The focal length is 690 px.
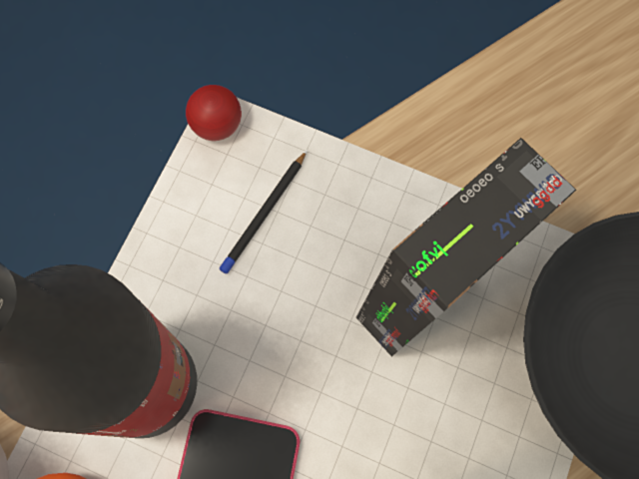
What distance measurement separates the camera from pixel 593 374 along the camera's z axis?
49.9 centimetres

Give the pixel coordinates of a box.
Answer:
(460,243)

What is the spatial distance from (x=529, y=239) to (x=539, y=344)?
0.285ft

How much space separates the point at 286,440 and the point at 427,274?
0.654 ft

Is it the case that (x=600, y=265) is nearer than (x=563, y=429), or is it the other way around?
(x=563, y=429)

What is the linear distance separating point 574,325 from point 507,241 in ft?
0.669

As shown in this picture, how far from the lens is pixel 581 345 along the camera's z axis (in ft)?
1.657

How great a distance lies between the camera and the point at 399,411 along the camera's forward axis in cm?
48.9

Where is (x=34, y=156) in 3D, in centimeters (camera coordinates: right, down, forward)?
(-60.9, -17.8, 144.6)

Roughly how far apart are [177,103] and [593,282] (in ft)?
3.807

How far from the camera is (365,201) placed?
1.753 feet

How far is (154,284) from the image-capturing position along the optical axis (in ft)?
1.661

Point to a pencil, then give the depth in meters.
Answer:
(262, 215), 0.519 meters

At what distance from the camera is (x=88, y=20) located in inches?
60.99

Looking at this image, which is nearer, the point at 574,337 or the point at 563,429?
the point at 563,429

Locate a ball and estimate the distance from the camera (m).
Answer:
(213, 113), 0.506 m

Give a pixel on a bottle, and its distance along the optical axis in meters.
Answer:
[50,341], 0.250 meters

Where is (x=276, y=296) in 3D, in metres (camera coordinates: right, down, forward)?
(-0.032, 0.043, 0.508)

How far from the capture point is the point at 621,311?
20.24 inches

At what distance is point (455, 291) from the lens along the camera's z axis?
330mm
